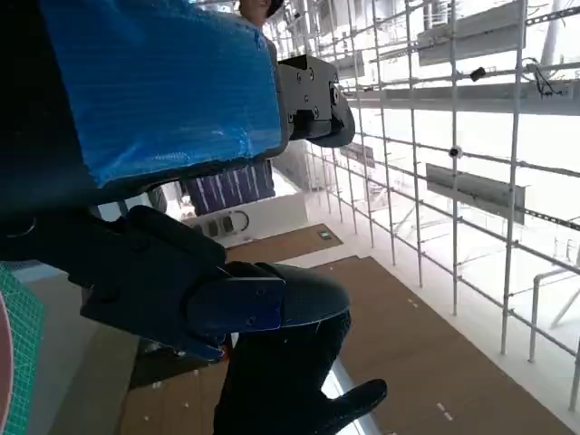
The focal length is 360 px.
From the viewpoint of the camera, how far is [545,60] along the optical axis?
7.035 feet

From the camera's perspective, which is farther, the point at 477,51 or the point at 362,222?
the point at 362,222

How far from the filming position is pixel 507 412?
2226 mm

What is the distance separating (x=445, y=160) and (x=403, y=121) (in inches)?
27.66

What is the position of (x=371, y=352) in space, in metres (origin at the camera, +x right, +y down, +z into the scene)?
(0.667, 1.075, 2.878)

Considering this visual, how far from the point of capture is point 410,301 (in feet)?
11.224

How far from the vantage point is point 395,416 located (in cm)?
231.7

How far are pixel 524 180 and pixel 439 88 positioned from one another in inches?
41.81

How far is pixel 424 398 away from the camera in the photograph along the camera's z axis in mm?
2408

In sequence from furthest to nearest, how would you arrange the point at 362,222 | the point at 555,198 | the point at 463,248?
the point at 362,222
the point at 463,248
the point at 555,198

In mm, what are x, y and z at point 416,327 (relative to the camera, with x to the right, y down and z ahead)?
(1101, 932, 3059)

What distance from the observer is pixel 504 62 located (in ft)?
7.963

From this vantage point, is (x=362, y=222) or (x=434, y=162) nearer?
(x=434, y=162)

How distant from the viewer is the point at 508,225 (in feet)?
9.325

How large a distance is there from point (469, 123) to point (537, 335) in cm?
177.7

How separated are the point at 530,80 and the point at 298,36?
3645 mm

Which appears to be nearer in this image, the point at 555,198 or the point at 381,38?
the point at 555,198

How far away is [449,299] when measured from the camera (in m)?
3.396

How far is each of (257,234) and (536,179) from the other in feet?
12.455

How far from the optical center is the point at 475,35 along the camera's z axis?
8.329ft

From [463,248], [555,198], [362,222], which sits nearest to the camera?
[555,198]

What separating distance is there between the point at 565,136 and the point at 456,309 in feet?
5.532

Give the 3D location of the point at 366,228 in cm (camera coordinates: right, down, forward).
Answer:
(107.7, 12.5, 494.6)
